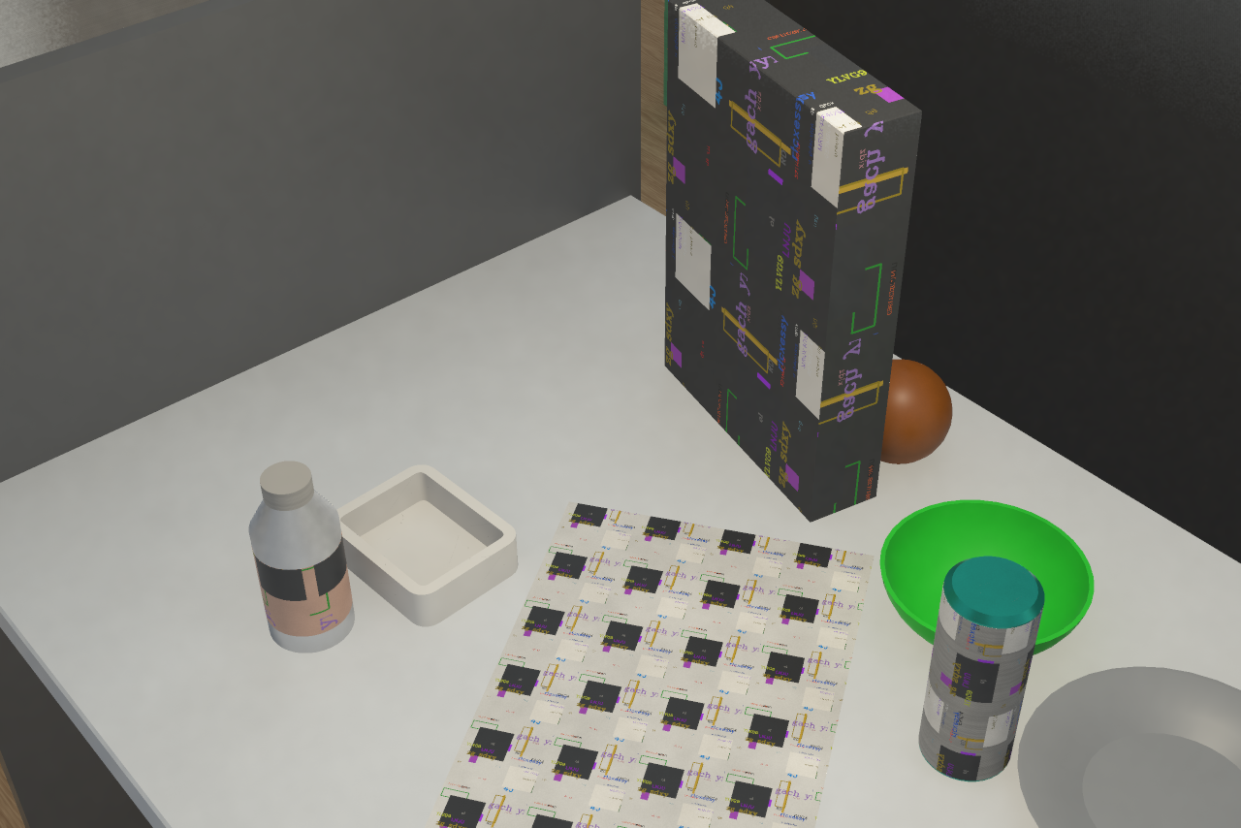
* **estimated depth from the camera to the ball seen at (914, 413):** 43.1 in
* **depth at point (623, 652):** 39.7 in
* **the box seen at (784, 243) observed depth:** 39.8 in
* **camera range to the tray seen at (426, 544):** 42.6 in
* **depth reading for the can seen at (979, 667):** 34.1 in
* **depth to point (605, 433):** 46.2 in
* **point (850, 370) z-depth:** 40.5 in
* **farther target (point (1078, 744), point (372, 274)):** point (372, 274)
